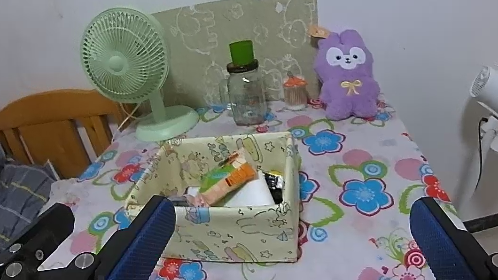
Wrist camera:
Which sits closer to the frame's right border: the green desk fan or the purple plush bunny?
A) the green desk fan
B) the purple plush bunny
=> B
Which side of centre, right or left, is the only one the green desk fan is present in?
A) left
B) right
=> A
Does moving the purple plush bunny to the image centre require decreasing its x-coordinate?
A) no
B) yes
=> B
